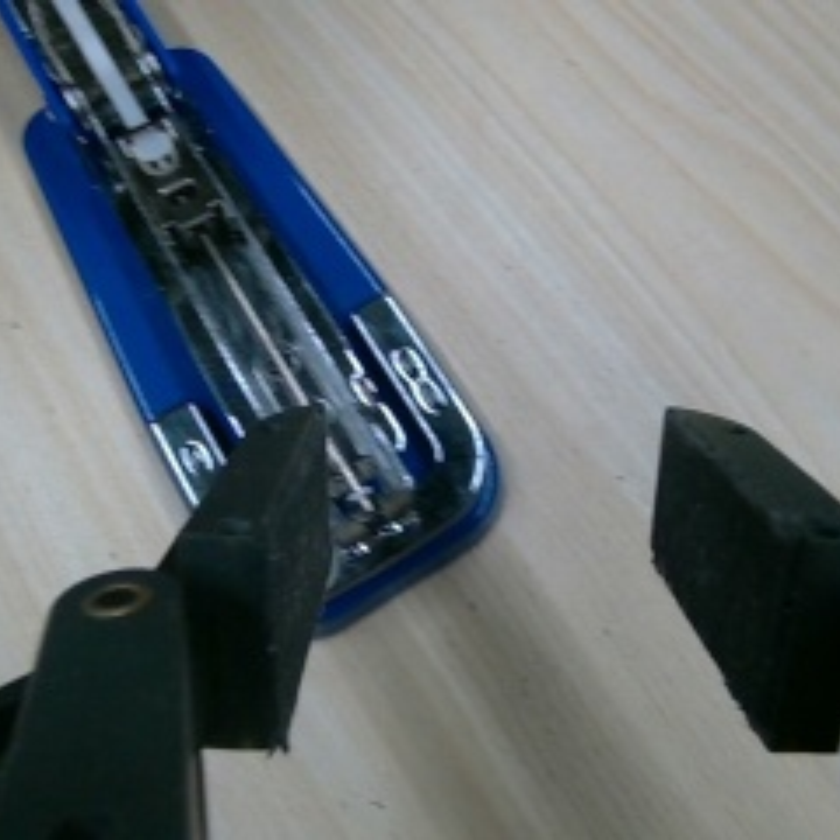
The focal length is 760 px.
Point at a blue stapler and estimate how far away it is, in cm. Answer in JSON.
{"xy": [257, 327], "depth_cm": 15.1}
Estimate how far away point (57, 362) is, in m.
0.16
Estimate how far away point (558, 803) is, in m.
0.14
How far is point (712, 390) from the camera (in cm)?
16.3
